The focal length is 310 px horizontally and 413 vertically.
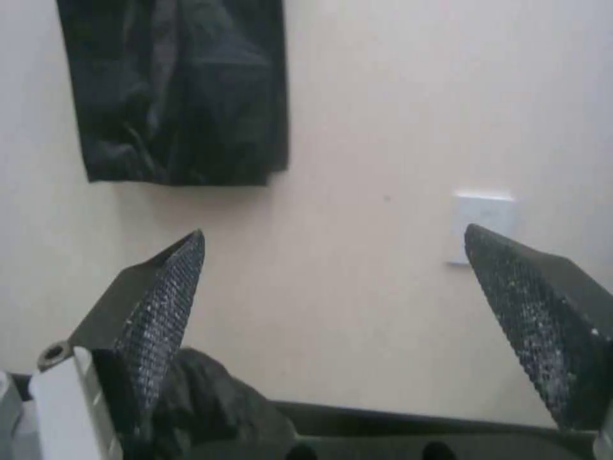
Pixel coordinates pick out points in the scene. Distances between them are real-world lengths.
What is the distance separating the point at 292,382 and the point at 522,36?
0.59 metres

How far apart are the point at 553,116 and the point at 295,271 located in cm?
44.5

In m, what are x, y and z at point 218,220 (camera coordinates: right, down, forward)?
(-0.161, -0.014, 0.555)

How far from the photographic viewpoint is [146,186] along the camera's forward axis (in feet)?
1.81

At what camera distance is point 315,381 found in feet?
2.06

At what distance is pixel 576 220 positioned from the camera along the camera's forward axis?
0.50 m

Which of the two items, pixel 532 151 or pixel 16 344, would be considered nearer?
pixel 532 151

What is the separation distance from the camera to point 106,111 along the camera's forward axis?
45.2cm

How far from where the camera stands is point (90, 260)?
60.4 centimetres

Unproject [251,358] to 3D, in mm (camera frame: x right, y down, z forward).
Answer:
(-114, 196, 629)

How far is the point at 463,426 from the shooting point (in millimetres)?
619

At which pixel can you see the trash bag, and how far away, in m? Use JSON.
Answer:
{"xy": [210, 409], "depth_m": 0.348}

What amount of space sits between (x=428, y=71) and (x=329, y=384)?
1.526 ft

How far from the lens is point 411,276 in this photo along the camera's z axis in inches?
21.59

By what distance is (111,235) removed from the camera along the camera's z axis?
58.5 cm

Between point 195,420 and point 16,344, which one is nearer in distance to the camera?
point 195,420

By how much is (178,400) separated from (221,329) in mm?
260
